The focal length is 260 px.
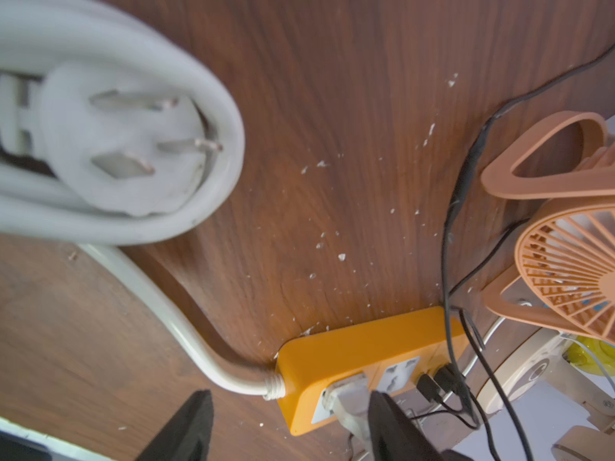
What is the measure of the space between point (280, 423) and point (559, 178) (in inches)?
9.63

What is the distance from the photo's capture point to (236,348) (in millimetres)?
142

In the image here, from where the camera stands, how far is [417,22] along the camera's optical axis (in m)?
0.115

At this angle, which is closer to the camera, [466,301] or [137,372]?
[137,372]

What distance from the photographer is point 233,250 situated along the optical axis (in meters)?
0.116

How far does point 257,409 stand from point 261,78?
19.5cm

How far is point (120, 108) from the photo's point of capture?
0.060 meters

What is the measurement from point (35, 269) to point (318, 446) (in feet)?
0.993

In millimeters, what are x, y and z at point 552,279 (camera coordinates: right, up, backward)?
(176, -34, -199)

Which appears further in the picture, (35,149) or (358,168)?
(358,168)

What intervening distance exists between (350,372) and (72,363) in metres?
0.140

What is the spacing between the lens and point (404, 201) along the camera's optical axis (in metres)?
0.162

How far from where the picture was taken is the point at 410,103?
132mm

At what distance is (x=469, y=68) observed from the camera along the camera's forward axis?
0.462 ft

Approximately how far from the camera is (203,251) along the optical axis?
108 millimetres

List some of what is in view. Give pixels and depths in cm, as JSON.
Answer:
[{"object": "orange-yellow power strip", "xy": [358, 352], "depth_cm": 17.0}]

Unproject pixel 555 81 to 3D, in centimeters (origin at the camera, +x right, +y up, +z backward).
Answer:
(15.2, 8.6, -17.7)

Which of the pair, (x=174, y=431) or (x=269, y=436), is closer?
(x=174, y=431)
